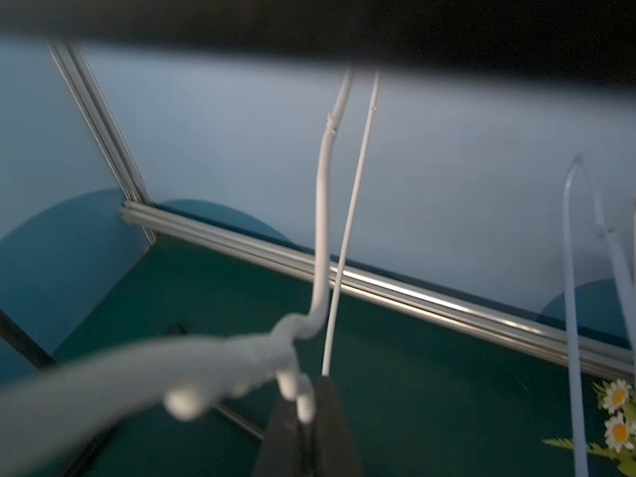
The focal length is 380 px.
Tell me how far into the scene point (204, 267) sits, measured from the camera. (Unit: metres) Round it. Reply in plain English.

Measured from the camera, point (204, 267) is 0.80 m away.

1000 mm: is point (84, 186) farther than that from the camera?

no

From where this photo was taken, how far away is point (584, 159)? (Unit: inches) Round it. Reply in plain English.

Point (584, 159) is at a depth of 16 in.

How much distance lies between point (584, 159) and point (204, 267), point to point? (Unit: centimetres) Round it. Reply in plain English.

Going straight from point (584, 159) to point (204, 267) covers 66 cm.

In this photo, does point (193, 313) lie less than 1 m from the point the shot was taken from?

yes

